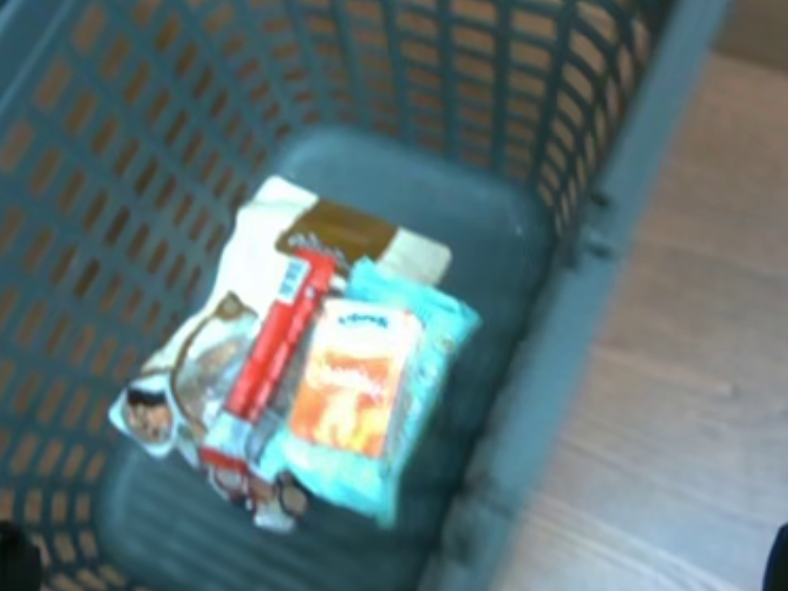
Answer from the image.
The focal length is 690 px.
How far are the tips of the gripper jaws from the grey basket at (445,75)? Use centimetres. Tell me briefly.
About 38.1 cm.
